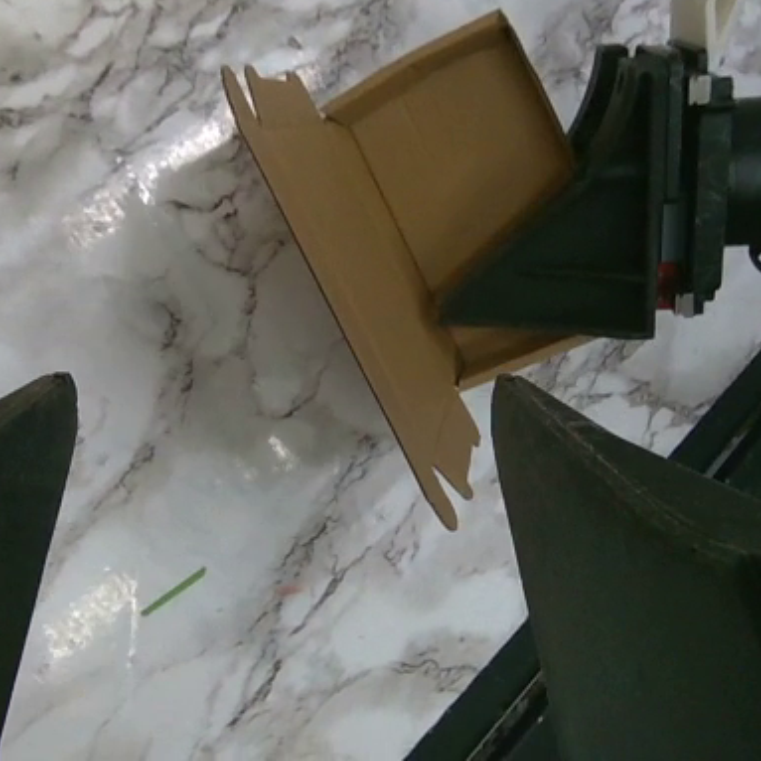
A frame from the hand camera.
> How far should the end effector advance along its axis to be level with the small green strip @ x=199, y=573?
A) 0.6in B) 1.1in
B) 1.1in
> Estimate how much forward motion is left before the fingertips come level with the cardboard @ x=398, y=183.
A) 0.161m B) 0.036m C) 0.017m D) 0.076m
A) 0.161m
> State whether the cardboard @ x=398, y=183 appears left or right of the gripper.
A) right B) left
A) right
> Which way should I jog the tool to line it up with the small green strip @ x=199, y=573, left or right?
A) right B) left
B) left
